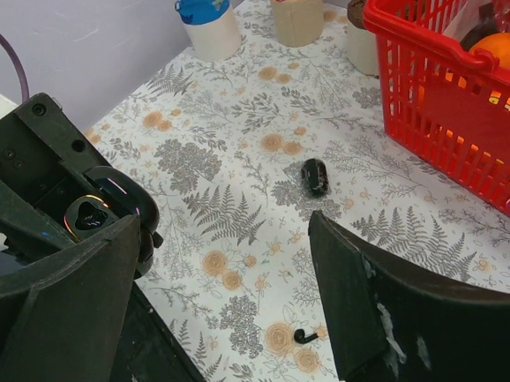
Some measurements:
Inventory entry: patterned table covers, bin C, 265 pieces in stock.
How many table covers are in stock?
265 pieces
How far ahead of the fingertips, along the approach axis, is the spot at x=315, y=176?
26.9 cm.
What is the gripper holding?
Nothing
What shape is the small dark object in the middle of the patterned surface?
A rounded, elongated oblong
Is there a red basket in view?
Yes, there is a red basket at the upper right.
Left or right of the claw is the spot at x=315, y=176?
Right.
